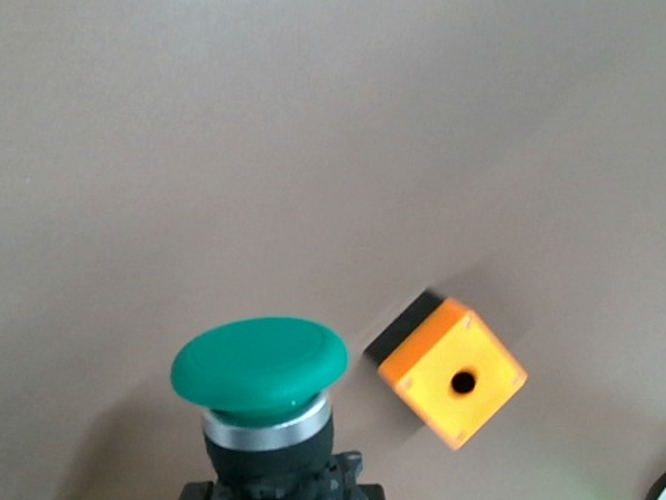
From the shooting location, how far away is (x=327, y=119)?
41.2cm

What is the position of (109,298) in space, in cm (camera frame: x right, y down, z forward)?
(-14.8, 3.2, 39.4)

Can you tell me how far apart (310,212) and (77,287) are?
0.162 m

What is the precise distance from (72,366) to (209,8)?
24.7 centimetres

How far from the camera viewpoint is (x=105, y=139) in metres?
0.373

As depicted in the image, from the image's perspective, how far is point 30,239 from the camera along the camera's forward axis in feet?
1.220

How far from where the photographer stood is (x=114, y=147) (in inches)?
14.78

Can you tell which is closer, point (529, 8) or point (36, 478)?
point (36, 478)

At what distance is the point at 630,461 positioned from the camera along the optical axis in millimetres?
573

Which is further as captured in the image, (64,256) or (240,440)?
(64,256)

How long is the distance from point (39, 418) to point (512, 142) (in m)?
0.390

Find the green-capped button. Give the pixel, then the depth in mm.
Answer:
(259,363), 128 mm

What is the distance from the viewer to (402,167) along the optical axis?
435mm

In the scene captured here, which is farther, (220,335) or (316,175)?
(316,175)

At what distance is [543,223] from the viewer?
0.482 meters

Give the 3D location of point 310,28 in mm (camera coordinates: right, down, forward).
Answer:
(-15, -141, 396)

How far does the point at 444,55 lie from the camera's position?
42.6cm

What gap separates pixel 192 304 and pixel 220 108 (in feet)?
0.432
